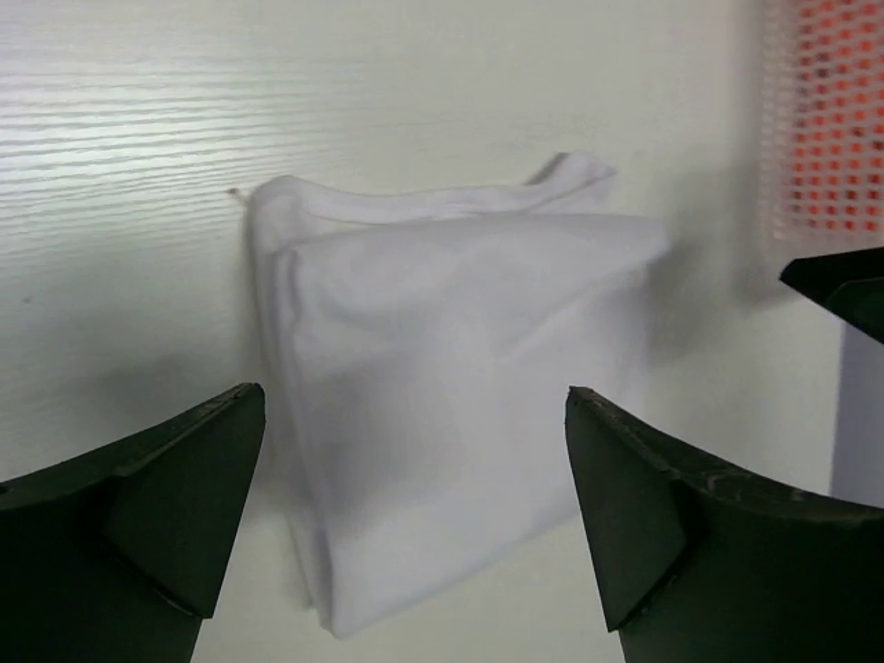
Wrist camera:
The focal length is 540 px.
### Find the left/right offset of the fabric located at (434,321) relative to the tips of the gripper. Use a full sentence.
In the left-right direction, the fabric located at (434,321) is displaced from the claw by 0.6 centimetres right.

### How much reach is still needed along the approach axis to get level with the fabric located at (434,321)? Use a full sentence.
Along the tool axis, the fabric located at (434,321) sits beyond the tool tip by 10.7 centimetres.

